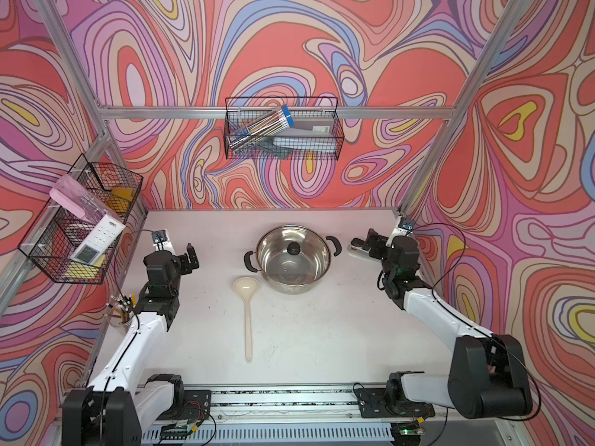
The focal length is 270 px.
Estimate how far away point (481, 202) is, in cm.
82.7
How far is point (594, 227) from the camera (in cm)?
55.1
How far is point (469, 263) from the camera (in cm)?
87.4
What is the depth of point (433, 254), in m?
1.066
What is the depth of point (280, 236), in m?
0.953
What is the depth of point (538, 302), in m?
0.657
